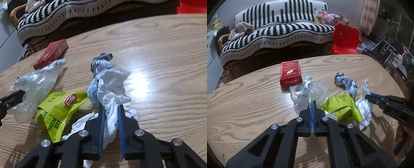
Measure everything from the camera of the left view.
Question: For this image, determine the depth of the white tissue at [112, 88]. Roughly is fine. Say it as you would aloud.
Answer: fourteen centimetres

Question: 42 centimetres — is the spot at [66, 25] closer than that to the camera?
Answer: no

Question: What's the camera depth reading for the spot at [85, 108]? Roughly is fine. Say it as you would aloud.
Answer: eighteen centimetres

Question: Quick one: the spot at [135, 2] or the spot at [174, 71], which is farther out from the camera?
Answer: the spot at [135, 2]

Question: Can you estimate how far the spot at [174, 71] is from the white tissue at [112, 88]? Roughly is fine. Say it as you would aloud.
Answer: ten centimetres

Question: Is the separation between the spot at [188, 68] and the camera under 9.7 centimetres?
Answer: no

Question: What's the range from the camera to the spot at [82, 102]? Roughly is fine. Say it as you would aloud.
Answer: sixteen centimetres

